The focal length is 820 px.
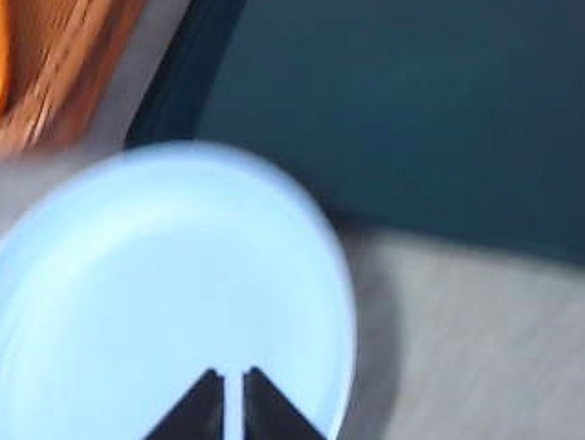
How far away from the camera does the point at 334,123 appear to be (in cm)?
38.0

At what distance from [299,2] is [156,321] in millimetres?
179

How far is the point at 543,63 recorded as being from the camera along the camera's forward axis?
1.156 feet

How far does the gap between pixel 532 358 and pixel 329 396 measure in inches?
2.90

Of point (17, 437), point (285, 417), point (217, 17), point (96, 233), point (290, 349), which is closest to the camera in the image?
point (285, 417)

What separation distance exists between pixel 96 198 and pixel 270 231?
0.09 metres

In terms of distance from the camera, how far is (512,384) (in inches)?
11.95

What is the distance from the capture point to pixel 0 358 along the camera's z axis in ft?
1.27

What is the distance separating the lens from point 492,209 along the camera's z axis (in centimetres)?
33.3

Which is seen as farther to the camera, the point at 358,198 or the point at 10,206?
the point at 10,206

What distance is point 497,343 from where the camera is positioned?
12.25 inches

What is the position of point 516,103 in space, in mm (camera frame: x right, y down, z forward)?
(92, -48, 349)

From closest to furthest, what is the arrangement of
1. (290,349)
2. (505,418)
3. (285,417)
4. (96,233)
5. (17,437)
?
(285,417) → (505,418) → (290,349) → (17,437) → (96,233)

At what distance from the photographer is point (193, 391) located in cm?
11.2

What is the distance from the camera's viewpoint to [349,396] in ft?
1.06

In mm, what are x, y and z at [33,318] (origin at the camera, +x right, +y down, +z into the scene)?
(-126, 48, 396)

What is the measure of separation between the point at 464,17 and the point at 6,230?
0.841 feet

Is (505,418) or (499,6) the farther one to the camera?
(499,6)

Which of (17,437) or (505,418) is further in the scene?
(17,437)

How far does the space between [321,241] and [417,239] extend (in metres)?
0.04

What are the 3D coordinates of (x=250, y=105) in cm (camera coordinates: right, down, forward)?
(-2.1, -5.7, 40.5)

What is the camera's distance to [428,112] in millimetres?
364

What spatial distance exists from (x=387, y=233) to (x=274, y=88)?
10.2 centimetres
